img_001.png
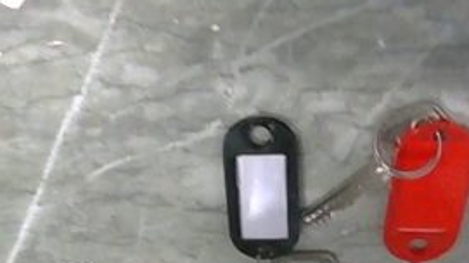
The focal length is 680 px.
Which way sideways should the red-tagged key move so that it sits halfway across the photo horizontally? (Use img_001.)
left

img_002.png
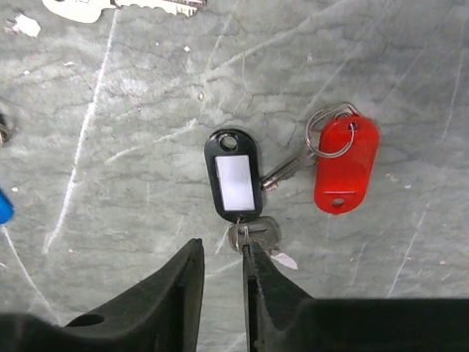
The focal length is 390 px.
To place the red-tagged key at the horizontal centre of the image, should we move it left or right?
left

